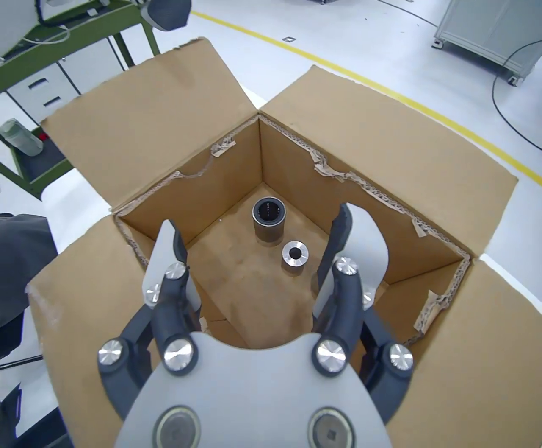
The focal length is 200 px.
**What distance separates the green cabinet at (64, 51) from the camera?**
The camera is 0.475m from the green cabinet at (64, 51).

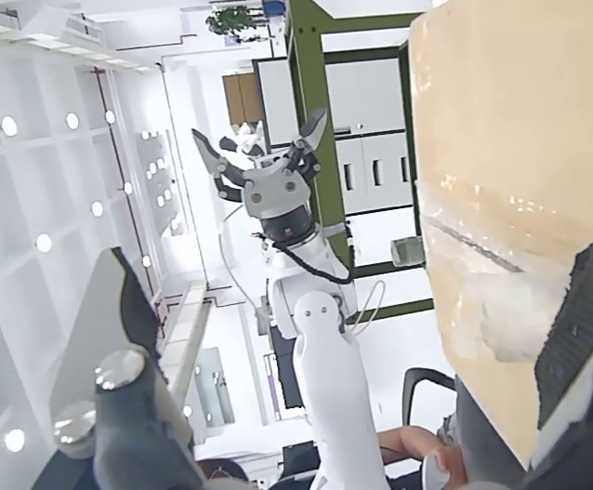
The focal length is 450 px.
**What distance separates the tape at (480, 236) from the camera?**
The camera is 0.213m from the tape at (480, 236).

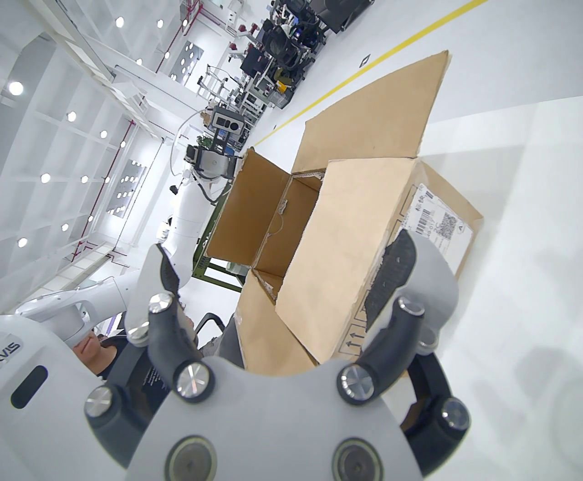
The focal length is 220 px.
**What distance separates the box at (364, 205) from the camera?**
The camera is 0.241m from the box at (364, 205).

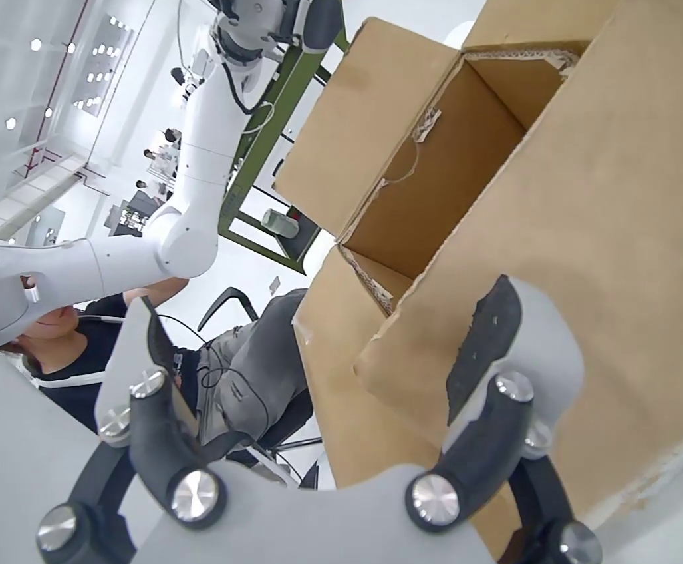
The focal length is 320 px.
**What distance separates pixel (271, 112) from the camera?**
The camera is 0.808m from pixel (271, 112).

